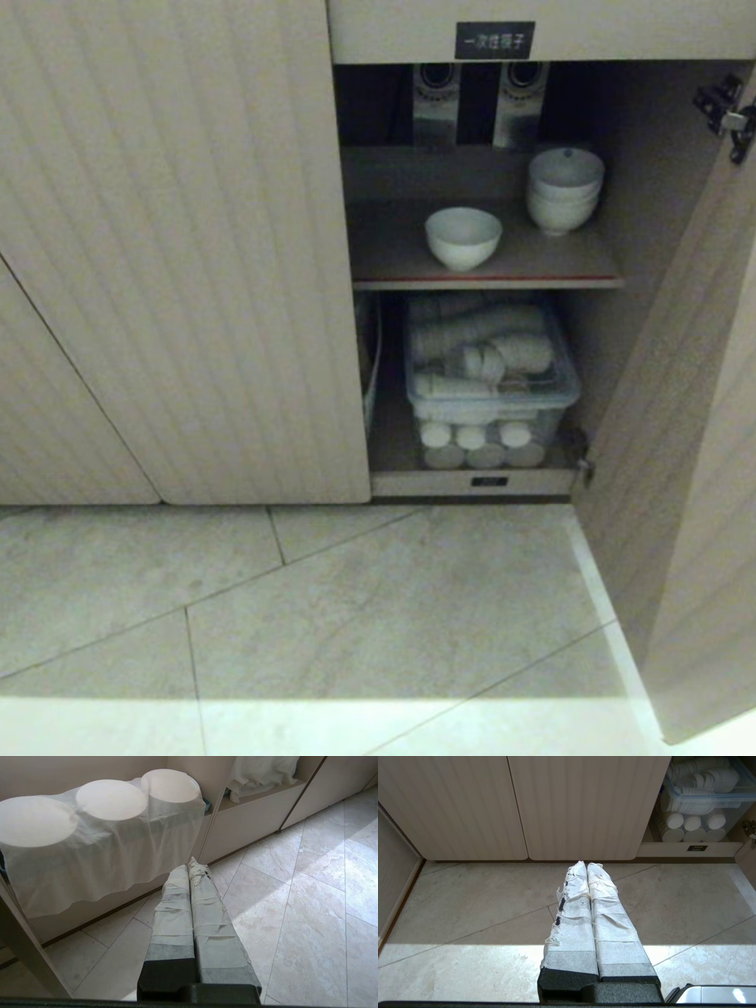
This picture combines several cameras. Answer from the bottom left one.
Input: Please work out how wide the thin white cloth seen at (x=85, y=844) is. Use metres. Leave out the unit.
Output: 0.429
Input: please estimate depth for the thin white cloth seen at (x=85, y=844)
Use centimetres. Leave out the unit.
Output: 70.8
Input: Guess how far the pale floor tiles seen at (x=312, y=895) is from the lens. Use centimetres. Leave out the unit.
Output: 141.1
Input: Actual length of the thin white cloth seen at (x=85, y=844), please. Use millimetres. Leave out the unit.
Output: 746
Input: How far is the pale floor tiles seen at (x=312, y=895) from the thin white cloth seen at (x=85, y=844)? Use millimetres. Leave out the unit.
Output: 1374
